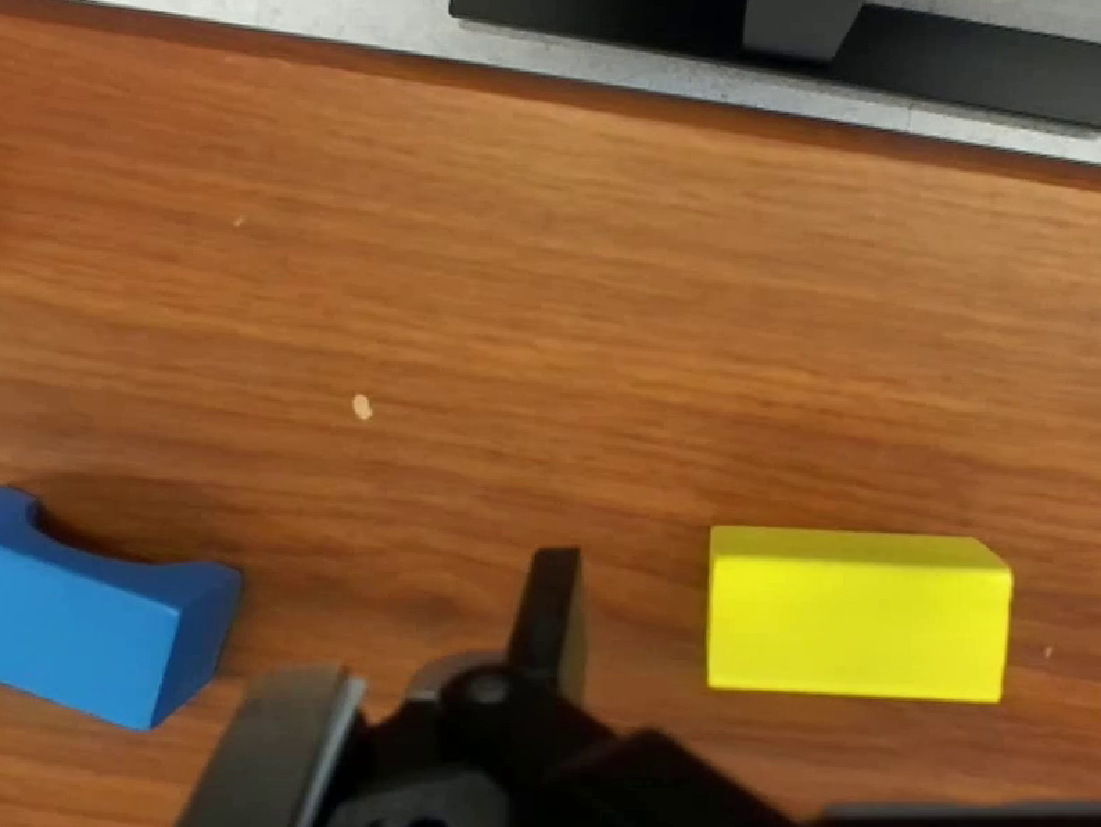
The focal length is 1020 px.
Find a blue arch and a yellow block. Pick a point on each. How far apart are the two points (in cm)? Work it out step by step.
Blue arch: pixel (53, 614), depth ≈ 21.7 cm
Yellow block: pixel (857, 618), depth ≈ 17.0 cm
Difference in the image plane ≈ 16.4 cm
Depth difference = 21.7 - 17.0 = 4.7 cm
Distance = √(difference in the image plane² + depth difference²) = √(16.4² + 4.7²) = 17.1 cm
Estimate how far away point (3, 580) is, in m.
0.216
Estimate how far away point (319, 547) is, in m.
0.244
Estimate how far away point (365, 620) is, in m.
0.247
